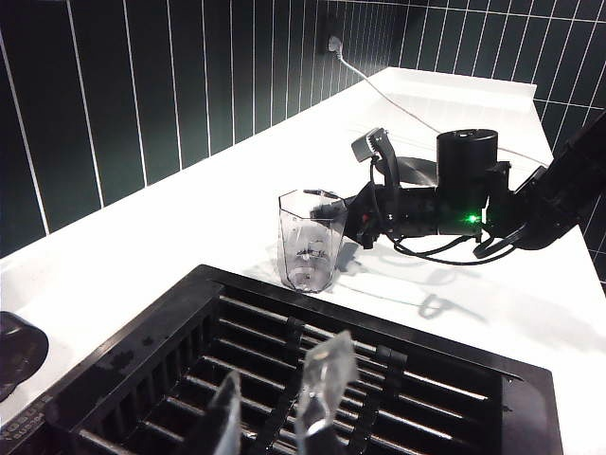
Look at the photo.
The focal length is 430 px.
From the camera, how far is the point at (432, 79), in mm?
1782
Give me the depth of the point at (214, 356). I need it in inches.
19
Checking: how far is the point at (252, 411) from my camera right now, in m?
0.44
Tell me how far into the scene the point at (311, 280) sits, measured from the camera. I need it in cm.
50
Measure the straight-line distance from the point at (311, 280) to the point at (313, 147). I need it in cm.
55
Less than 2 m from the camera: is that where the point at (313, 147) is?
yes
